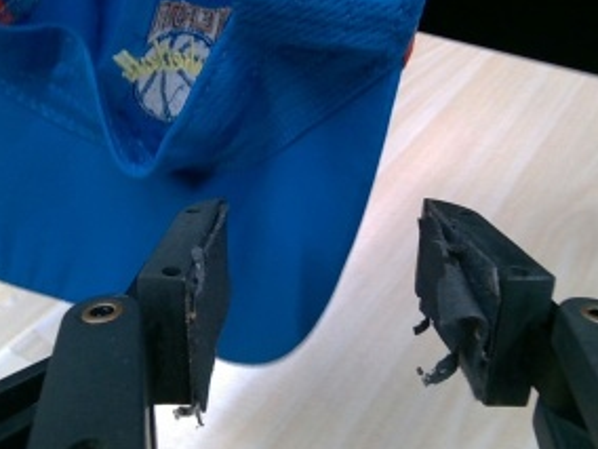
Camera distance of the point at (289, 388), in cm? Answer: It's about 23.8 centimeters away.
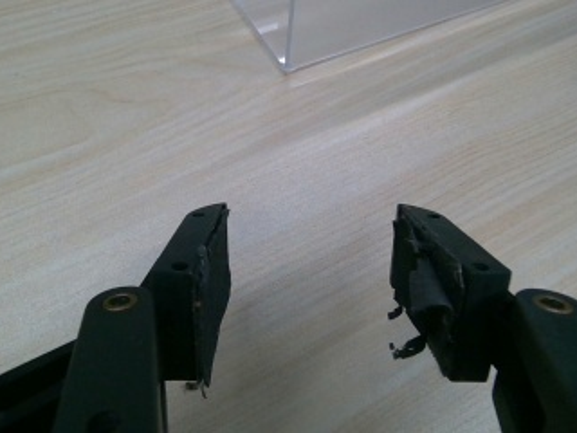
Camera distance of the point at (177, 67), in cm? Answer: It's about 17.1 centimeters away.
